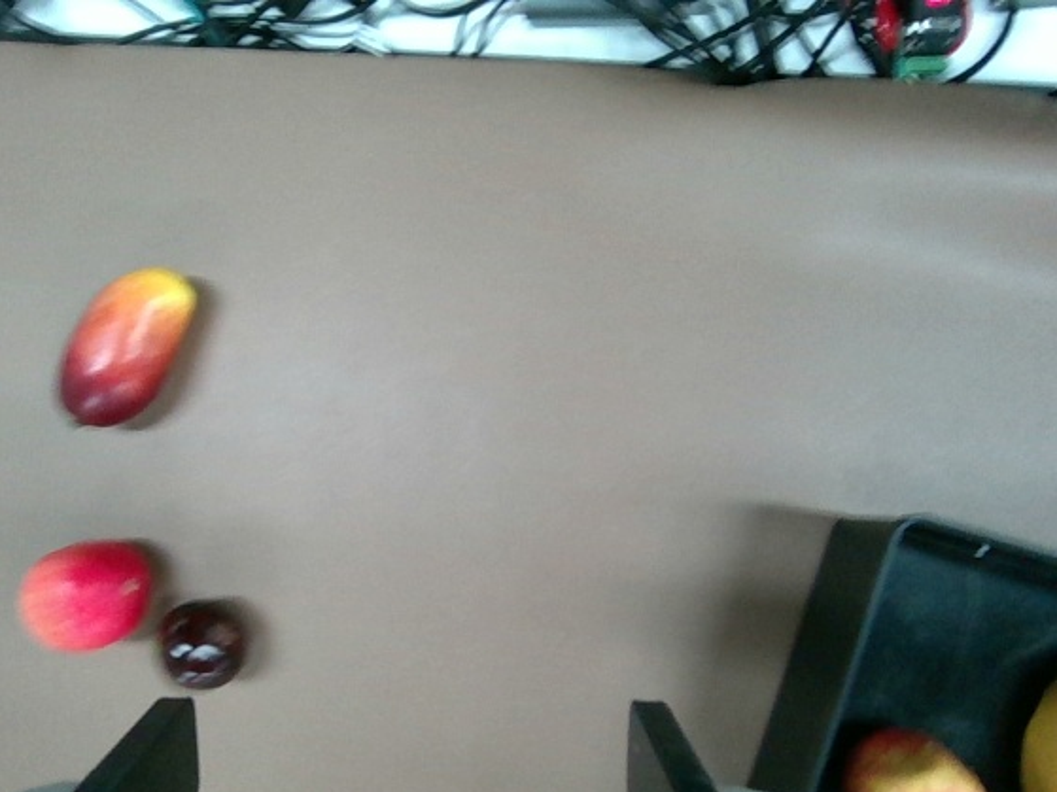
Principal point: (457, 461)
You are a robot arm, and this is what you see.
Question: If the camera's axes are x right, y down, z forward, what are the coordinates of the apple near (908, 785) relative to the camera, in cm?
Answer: (25.5, 18.3, 41.0)

